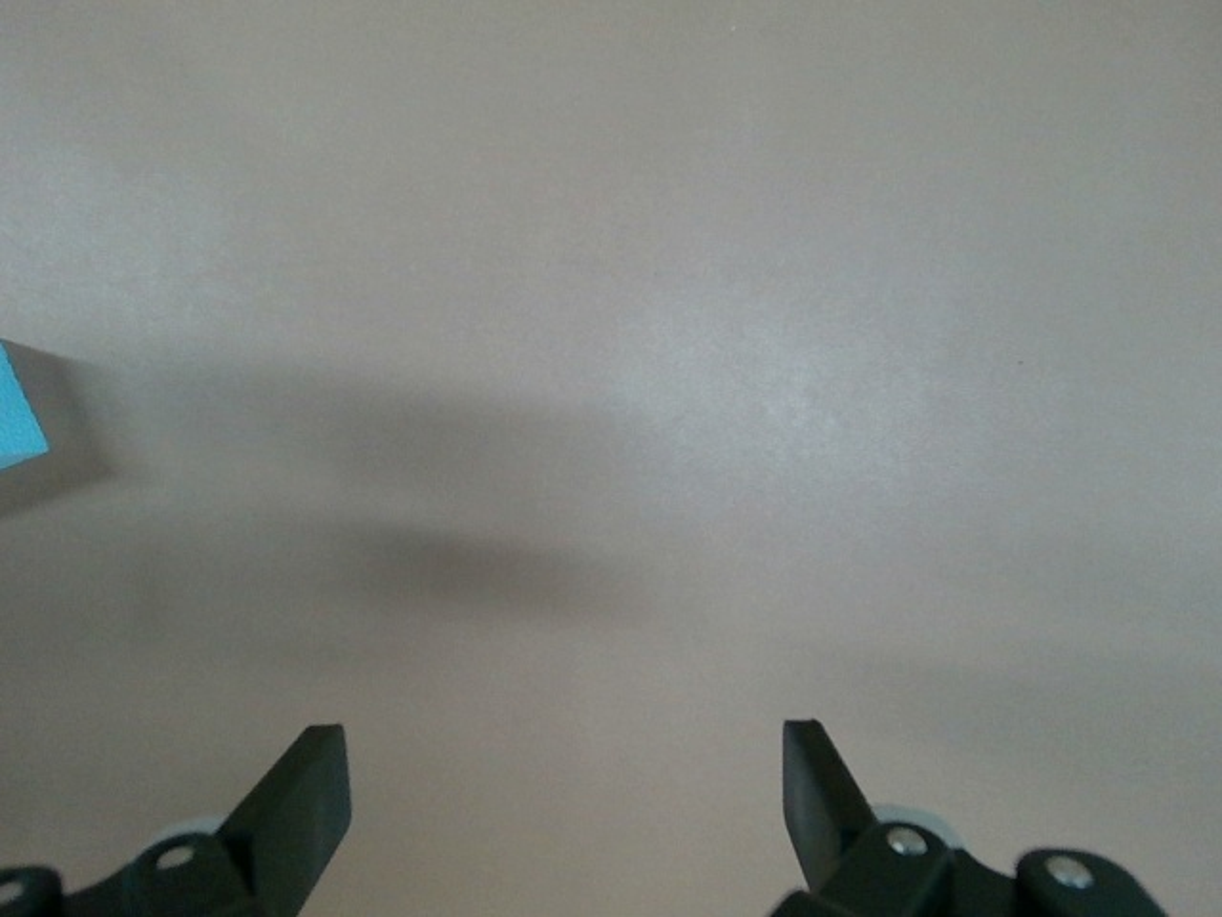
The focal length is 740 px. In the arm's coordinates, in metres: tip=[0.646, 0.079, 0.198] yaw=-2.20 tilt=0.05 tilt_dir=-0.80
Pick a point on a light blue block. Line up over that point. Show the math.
Light blue block: at (23, 440)
Where the gripper would land: (586, 555)
Offset right in the picture ≈ -0.261 m
Offset up in the picture ≈ 0.063 m
Picture right, in the arm's axes = (cos(yaw), sin(yaw)) = (cos(-2.20), sin(-2.20)) = (-0.589, -0.808)
Picture up, in the arm's axes = (-sin(yaw), cos(yaw)) = (0.808, -0.589)
Move = offset right × picture right + offset up × picture up = -0.261 × (-0.589, -0.808) + 0.063 × (0.808, -0.589) = (0.205, 0.174) m
Target = tip + move = (0.646, 0.079) + (0.205, 0.174) = (0.851, 0.253) m
Distance to move = √(0.205² + 0.174²) = 0.269 m
Lined up to begin with (within 0.02 m)? 0.269 ≥ 0.02, so no
